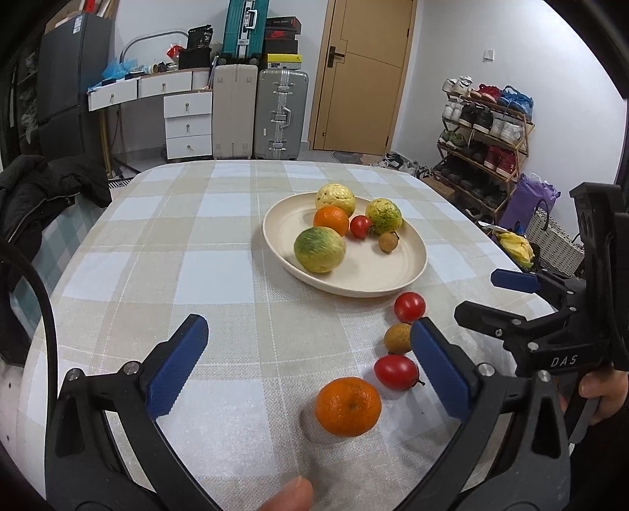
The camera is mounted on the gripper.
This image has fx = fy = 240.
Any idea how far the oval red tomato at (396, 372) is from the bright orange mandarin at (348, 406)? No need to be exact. 5 cm.
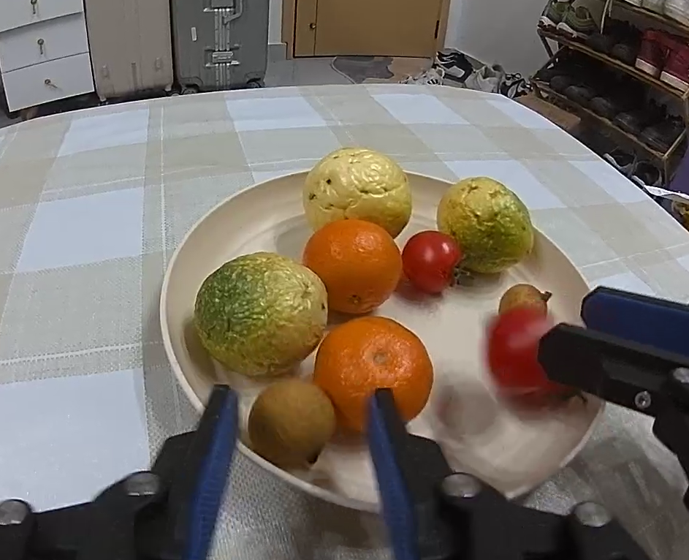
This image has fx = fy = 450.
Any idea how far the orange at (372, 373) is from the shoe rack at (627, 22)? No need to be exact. 168 cm.
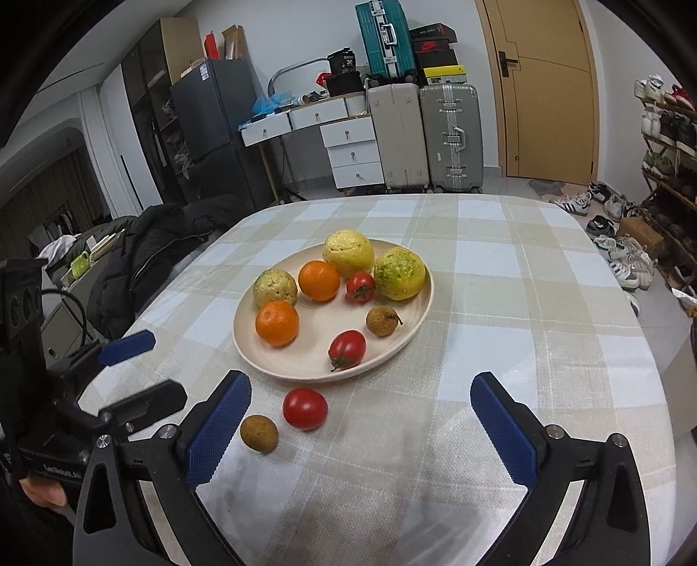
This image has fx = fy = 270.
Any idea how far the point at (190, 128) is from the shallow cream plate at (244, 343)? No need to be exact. 237 cm.
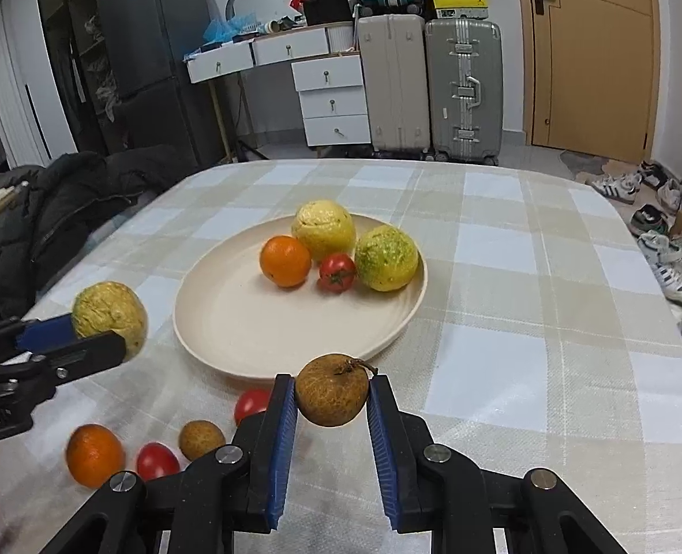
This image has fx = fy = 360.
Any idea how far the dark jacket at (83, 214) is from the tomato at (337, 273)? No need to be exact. 72 cm.
